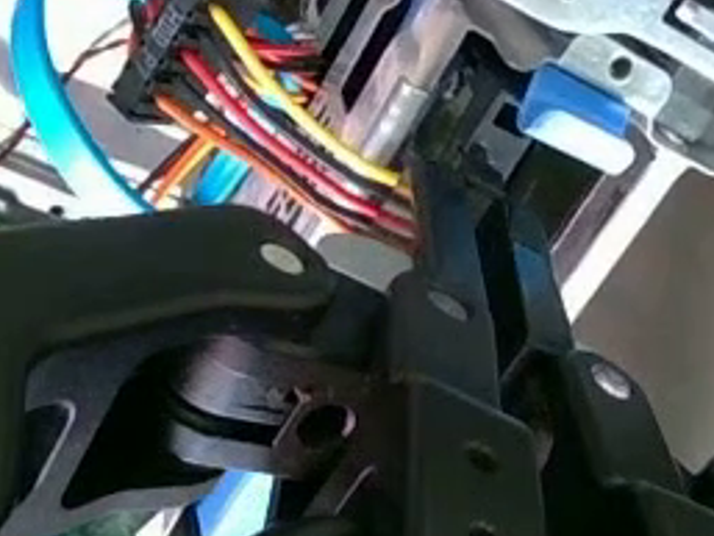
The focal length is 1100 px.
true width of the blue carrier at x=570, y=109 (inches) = 0.4
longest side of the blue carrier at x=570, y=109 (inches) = 0.7
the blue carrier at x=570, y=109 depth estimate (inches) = 6.1
